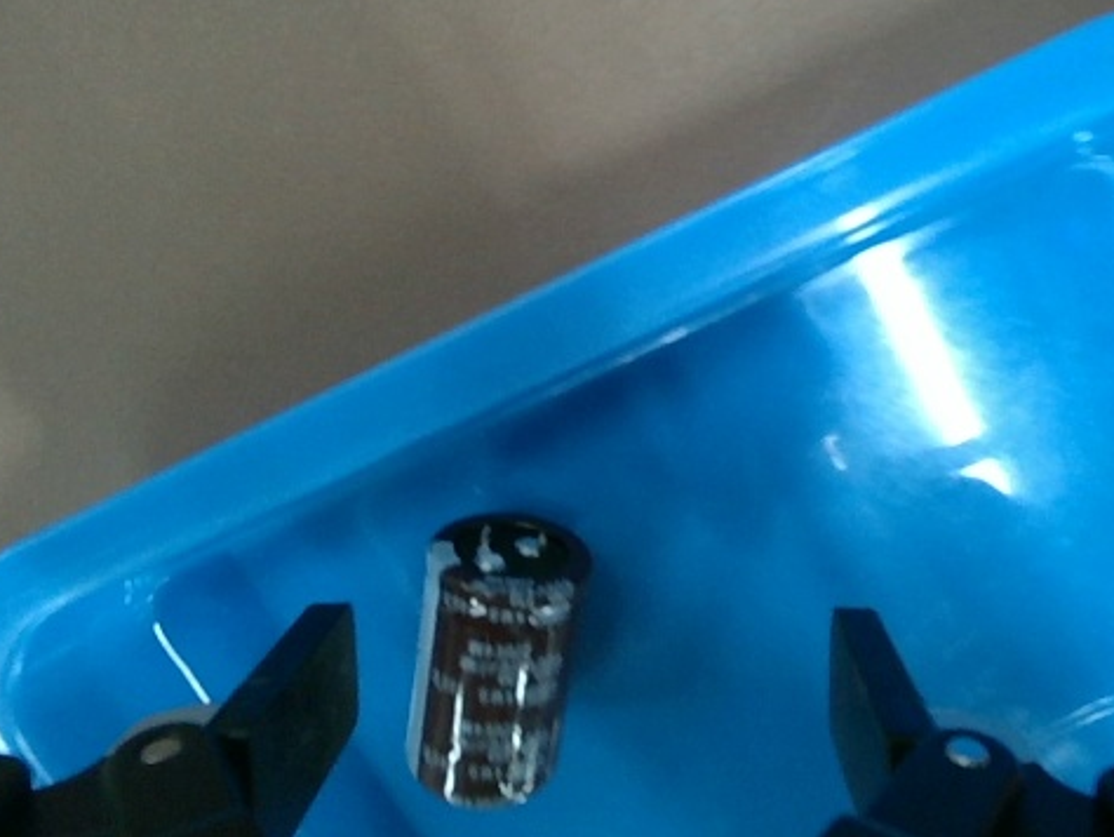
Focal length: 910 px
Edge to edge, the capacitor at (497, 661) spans 2.7 centimeters.
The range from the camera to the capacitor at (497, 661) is 16.0 centimeters.
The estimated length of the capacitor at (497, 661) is 5.4 centimeters.
